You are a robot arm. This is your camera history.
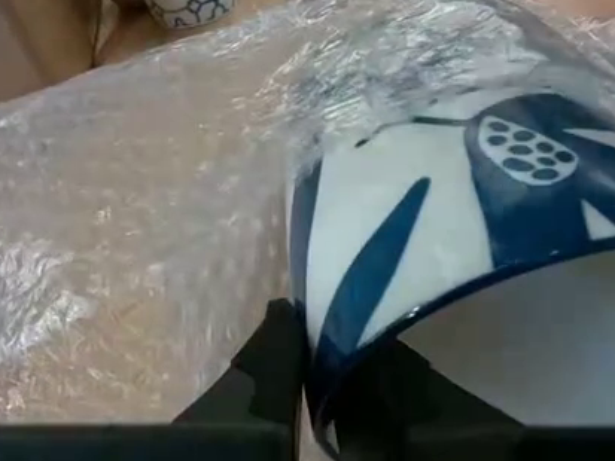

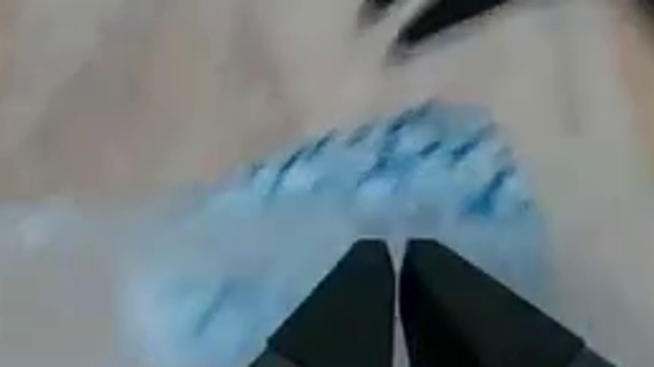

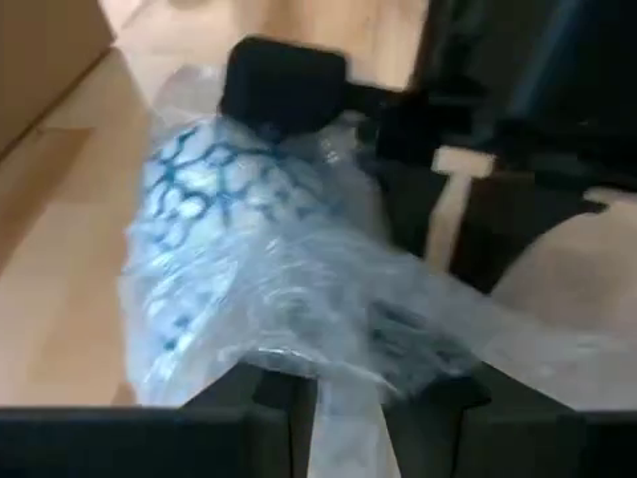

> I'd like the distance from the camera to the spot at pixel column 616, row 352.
7.2 inches
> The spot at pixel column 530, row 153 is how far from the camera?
4.8 inches
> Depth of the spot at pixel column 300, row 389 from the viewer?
2.5 inches
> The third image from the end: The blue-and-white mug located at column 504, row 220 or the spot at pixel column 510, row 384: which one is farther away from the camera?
The spot at pixel column 510, row 384
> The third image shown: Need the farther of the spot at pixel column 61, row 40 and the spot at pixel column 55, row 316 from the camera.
The spot at pixel column 61, row 40
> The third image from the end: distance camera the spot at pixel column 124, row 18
12.4 inches
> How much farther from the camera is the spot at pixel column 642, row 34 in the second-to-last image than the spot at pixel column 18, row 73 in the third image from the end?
10.3 inches
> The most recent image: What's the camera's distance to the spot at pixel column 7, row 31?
10.5 inches
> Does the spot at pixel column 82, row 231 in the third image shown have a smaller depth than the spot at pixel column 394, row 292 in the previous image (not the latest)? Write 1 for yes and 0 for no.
0
